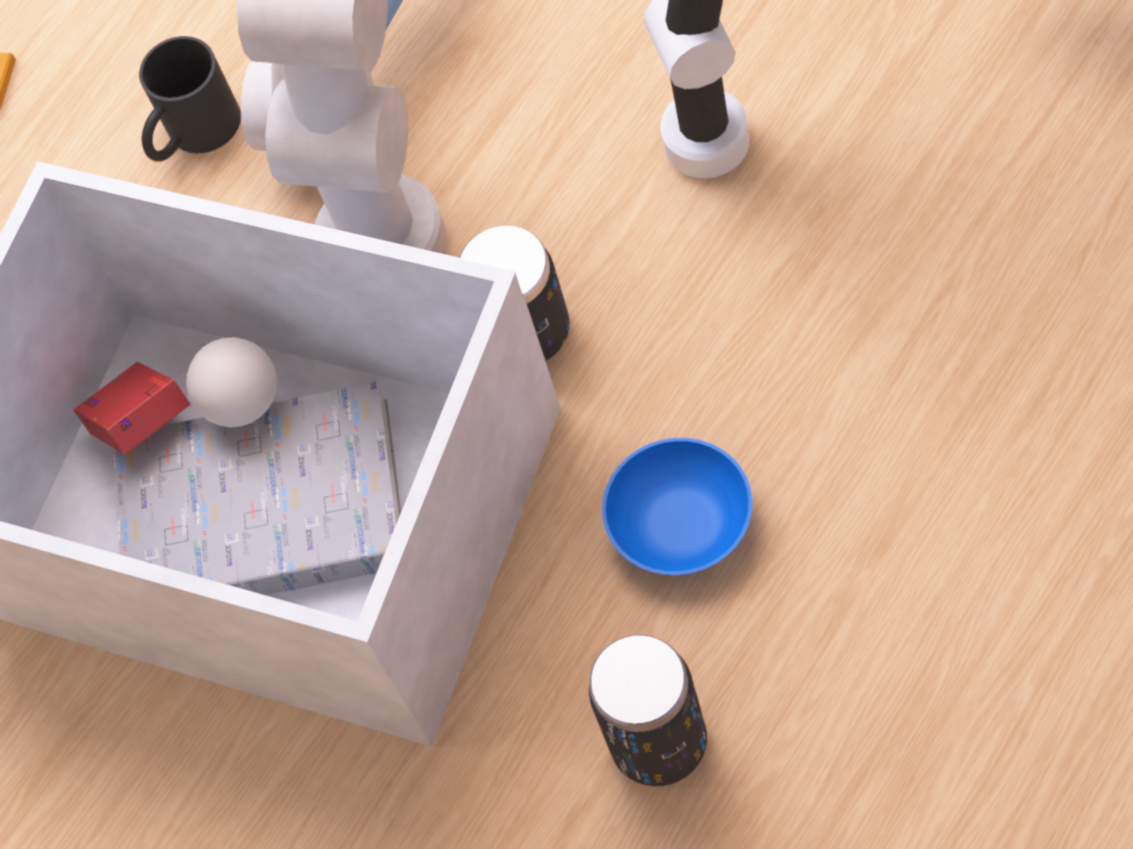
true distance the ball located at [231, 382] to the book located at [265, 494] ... 0.1 m
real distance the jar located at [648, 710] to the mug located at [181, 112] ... 0.7 m
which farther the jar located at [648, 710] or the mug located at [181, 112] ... The mug
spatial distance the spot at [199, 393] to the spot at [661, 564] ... 0.4 m
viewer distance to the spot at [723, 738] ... 1.7 m
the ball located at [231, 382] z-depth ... 1.8 m
